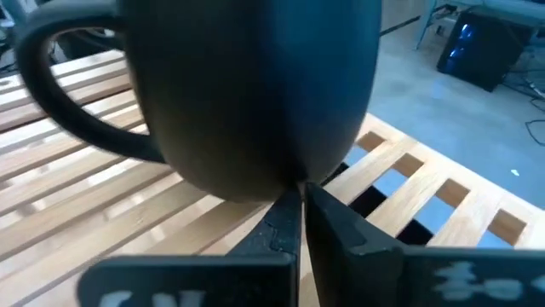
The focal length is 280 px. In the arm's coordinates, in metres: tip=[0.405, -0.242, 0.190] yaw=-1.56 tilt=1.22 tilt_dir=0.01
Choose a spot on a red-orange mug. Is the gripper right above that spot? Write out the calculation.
Red-orange mug: pixel (247, 94)
Spot straight below the gripper: (299, 200)
Error right in the picture ≈ -0.018 m
Error up in the picture ≈ 0.003 m
Picture right, in the arm's axes = (cos(yaw), sin(yaw)) = (cos(-1.56), sin(-1.56)) = (0.011, -1.000)
Picture up, in the arm's axes = (-sin(yaw), cos(yaw)) = (1.000, 0.011)
Move = error right * picture right + error up * picture up = -0.018 * (0.011, -1.000) + 0.003 * (1.000, 0.011) = (0.003, 0.018) m
New position = tip + move = (0.405, -0.242) + (0.003, 0.018) = (0.408, -0.224) m
Length of the move = sqrt(0.003^2 + 0.018^2) = 0.018 m
Lined up (within 0.02 m)? 0.018 < 0.02, so yes
